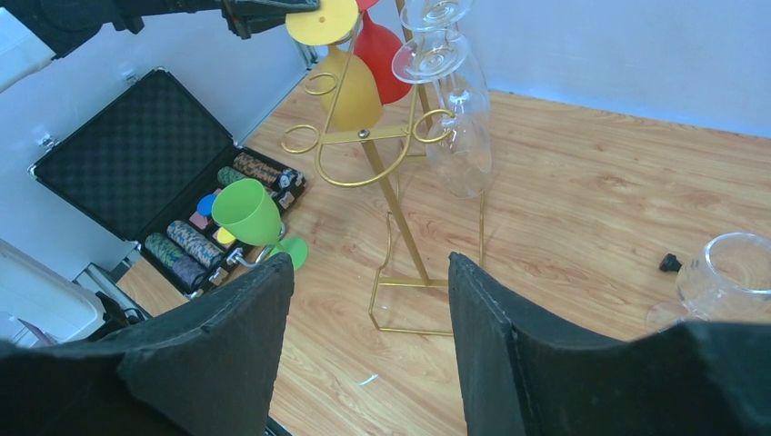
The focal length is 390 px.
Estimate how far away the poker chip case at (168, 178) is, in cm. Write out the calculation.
True span ≈ 30.1 cm
Opposite edges: (122, 238), (215, 118)
Span in pixels = √((215 - 122)² + (238 - 118)²) = 152 px
Depth = focal length × true span / span in pixels = 390 × 30.1 / 152 = 77.2 cm
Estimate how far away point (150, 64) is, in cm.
77.0
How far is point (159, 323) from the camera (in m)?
0.083
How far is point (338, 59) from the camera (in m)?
0.433
